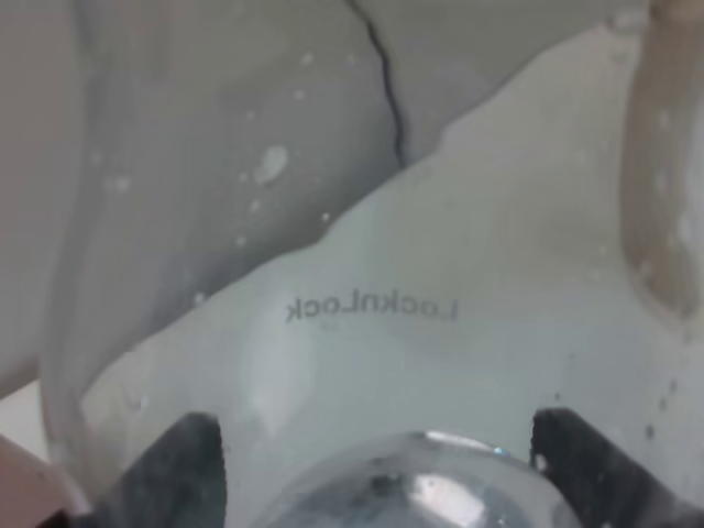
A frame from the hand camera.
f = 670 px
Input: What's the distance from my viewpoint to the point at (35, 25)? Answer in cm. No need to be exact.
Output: Approx. 25 cm
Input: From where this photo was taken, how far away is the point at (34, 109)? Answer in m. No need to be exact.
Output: Approx. 0.27 m
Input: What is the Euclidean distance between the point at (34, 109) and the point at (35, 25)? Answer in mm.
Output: Approx. 33 mm
